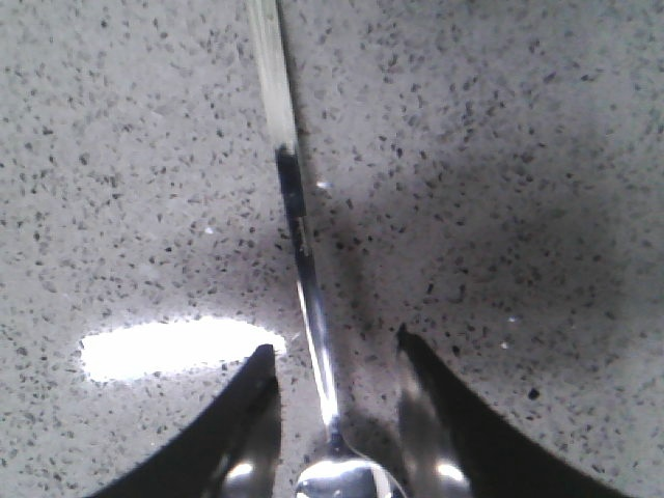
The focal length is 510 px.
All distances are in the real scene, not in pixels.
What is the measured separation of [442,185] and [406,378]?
7.3 centimetres

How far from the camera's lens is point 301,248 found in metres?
0.158

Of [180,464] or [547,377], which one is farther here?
[547,377]

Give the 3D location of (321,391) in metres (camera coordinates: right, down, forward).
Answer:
(-0.002, 0.049, 0.162)

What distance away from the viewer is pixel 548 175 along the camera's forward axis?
15.2 cm

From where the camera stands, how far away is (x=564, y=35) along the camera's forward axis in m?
0.148

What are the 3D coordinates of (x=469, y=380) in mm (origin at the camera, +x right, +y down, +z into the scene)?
(44, 45, 160)

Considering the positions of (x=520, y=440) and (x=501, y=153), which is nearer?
(x=520, y=440)

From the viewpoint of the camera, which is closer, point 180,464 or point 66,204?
point 180,464

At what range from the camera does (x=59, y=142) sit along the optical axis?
160 millimetres

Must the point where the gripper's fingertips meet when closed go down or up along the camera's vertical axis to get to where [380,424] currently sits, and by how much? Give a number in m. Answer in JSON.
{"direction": "down", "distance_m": 0.028}

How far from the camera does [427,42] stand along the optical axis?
5.93 inches

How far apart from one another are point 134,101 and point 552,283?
5.46 inches

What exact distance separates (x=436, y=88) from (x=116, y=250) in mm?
110

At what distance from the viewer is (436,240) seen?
0.513 feet

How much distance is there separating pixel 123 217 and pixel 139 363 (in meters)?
0.047

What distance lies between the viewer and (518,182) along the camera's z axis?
153 millimetres

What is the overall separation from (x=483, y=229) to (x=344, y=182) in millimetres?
45

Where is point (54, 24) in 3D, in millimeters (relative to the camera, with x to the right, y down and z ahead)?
(-83, -65, 156)

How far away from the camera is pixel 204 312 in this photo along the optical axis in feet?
0.534

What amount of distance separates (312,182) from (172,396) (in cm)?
8.3

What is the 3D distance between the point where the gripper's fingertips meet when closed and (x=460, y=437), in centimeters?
4.6

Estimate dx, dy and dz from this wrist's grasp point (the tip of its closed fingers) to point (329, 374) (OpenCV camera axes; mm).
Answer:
(-3, 11, 44)

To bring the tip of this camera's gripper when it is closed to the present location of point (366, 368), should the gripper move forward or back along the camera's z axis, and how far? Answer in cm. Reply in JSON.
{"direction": "forward", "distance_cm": 4.5}

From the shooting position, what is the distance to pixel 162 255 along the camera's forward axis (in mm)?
162
